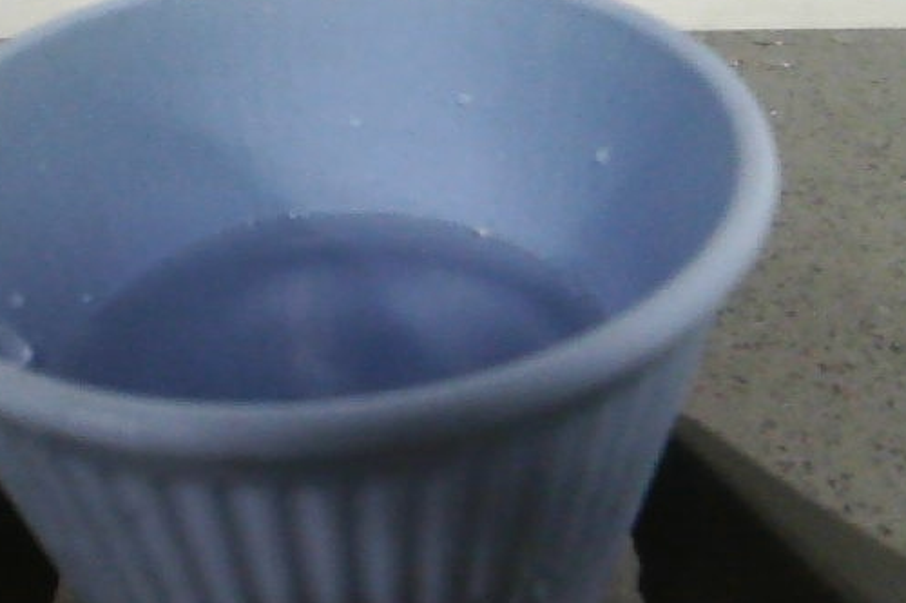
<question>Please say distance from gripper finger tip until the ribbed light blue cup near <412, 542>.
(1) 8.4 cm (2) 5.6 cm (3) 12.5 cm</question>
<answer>(2) 5.6 cm</answer>
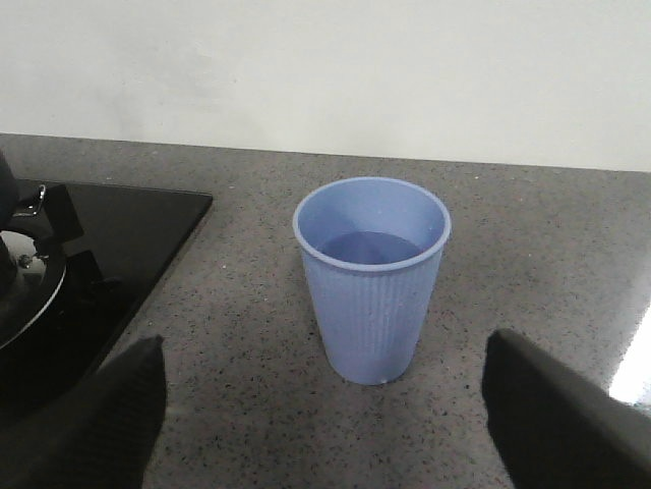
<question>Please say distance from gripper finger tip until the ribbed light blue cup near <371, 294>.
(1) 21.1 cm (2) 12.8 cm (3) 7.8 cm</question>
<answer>(2) 12.8 cm</answer>
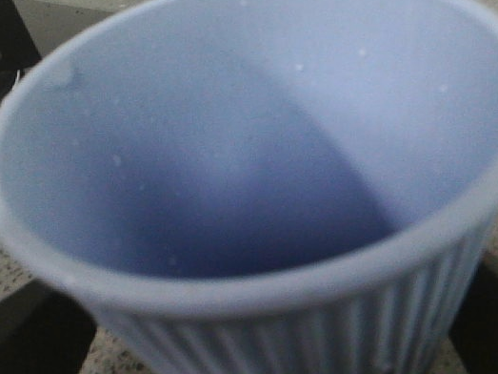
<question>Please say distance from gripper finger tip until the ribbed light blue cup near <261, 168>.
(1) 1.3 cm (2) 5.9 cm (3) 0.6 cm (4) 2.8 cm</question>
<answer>(4) 2.8 cm</answer>
